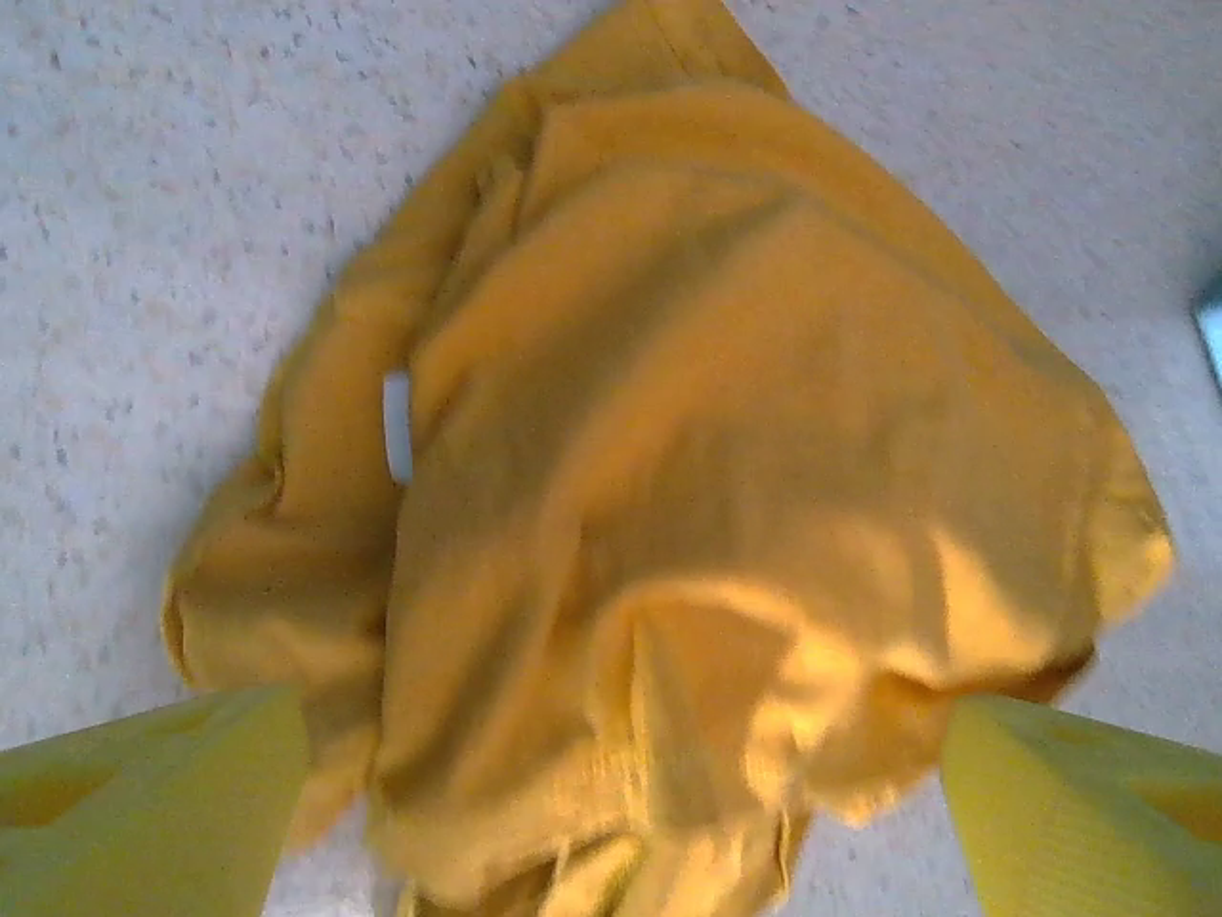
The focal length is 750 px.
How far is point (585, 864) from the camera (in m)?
0.20
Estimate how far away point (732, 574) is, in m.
0.18
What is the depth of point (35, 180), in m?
0.18
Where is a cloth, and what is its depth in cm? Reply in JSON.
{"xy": [760, 491], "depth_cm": 19.6}
